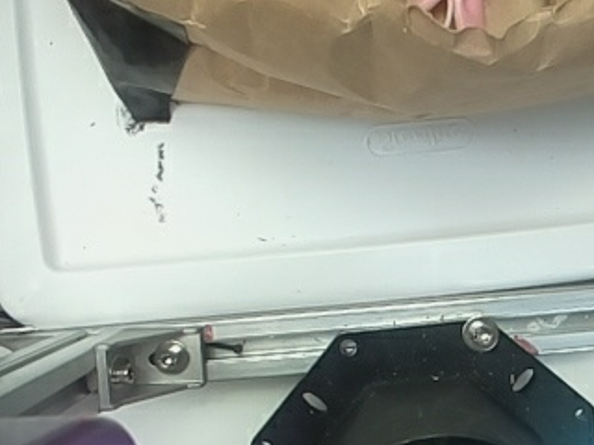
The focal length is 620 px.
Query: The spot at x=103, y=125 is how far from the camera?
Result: Around 29.9 centimeters.
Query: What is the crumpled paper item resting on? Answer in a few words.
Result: A white plastic surface
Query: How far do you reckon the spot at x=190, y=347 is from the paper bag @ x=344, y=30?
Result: Around 17.7 centimeters.
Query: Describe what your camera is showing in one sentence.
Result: A crumpled brown paper bag with something pink at its top lies on a white plastic surface with a raised rim, next to a metal frame with bolts and a black plate.
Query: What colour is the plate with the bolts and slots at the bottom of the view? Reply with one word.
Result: Black
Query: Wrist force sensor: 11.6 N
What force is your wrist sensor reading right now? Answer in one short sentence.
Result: My wrist force sensor reads 11.6 N.
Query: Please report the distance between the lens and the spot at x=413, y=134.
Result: Around 28.0 centimeters.
